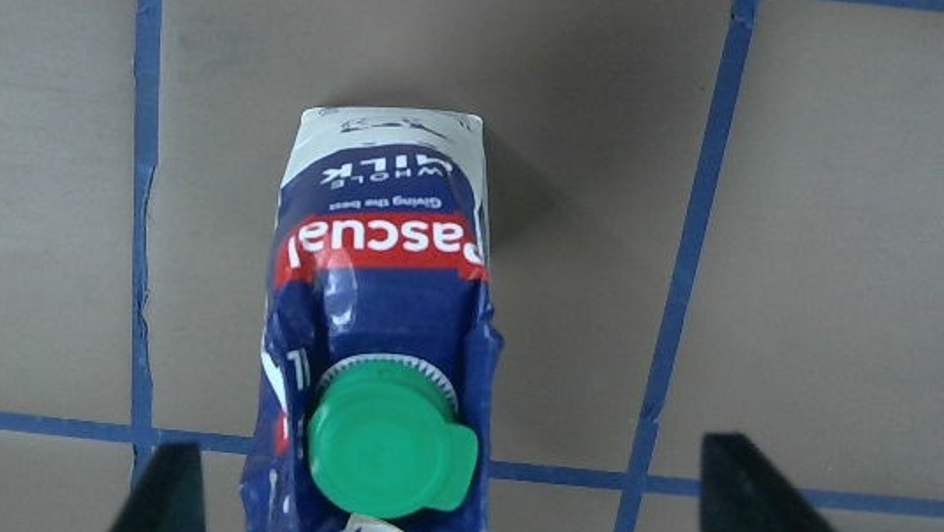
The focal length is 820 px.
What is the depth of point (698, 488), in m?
0.393
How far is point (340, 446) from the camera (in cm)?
16.7
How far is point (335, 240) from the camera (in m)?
0.183
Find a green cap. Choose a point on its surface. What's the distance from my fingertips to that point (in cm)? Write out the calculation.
Where the fingertips would meet: at (446, 455), depth ≈ 16.0 cm
Green cap: at (391, 455), depth ≈ 16.6 cm
Ahead = object depth − fingertip depth = 16.6 − 16.0 = 0.6 cm
Right of the fingertips ≈ -1.1 cm
Down from the fingertips ≈ 0.2 cm
Total distance = √(ahead² + right² + down²) = √(0.6² + (-1.1)² + 0.2²) = 1.3 cm
